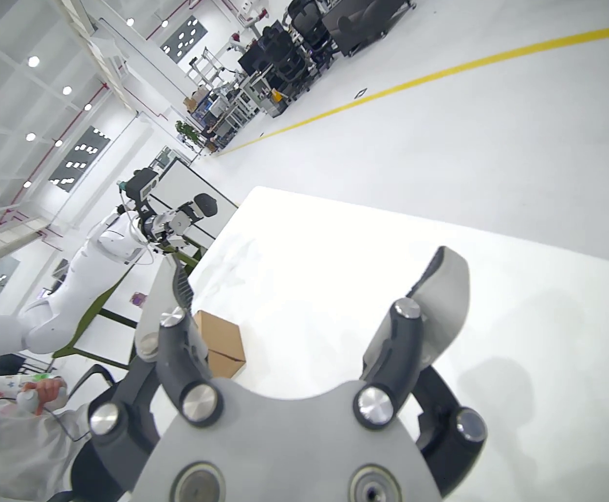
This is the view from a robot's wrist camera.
The estimated depth of the surface at (506, 377) from the camera is 0.5 ft.
Looking at the surface at (47, 253) and the surface at (340, 91), the one further back is the surface at (47, 253).
The camera sees the surface at (200, 213) at a depth of 1.6 ft.
Relative to the surface at (218, 369), the surface at (269, 56) is further back by 7.7 ft.
The range from the camera to the surface at (368, 179) is 4.6 ft.
